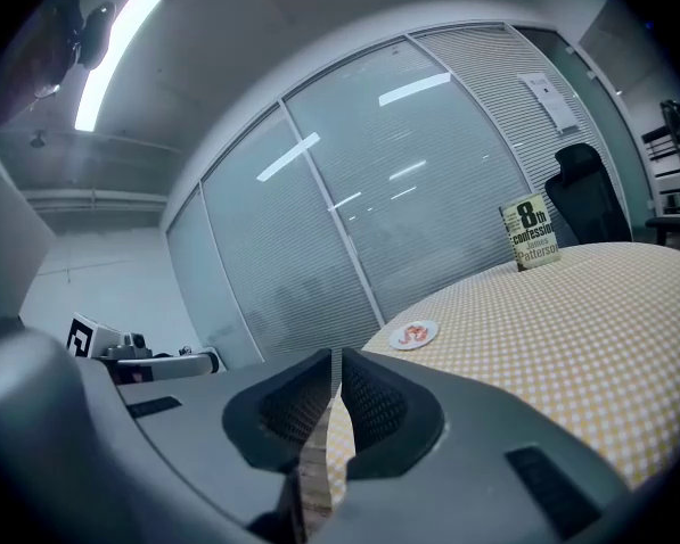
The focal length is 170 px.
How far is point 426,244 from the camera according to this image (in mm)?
840

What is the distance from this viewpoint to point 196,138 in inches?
47.93

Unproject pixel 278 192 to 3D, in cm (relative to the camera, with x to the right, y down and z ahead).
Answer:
(-41.1, -52.9, 104.7)

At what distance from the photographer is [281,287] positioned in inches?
45.35

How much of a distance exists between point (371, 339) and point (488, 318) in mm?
378

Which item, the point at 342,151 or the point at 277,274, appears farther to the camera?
the point at 277,274

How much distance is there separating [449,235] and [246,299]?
4.801ft

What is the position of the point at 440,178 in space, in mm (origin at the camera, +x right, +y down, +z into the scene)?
(524, -485, 755)

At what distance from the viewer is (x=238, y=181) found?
1.13 meters

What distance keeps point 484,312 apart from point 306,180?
1.09 metres

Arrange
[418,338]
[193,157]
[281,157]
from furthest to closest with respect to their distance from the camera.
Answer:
[193,157] → [281,157] → [418,338]

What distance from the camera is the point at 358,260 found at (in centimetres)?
96.3

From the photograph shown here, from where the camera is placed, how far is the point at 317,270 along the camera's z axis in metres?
1.05

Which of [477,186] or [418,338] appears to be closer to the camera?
[418,338]

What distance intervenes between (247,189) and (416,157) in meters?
1.16

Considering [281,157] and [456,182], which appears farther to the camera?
[281,157]

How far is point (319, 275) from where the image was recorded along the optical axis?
3.465 feet

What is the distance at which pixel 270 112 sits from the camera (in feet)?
3.18

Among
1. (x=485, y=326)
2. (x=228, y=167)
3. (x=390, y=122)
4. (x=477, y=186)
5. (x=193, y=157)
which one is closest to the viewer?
(x=485, y=326)

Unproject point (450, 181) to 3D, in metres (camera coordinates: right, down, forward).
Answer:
(0.575, -0.464, 0.741)

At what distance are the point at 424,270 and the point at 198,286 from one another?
6.620 ft

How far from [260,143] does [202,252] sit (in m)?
1.12

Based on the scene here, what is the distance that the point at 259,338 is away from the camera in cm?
130.9
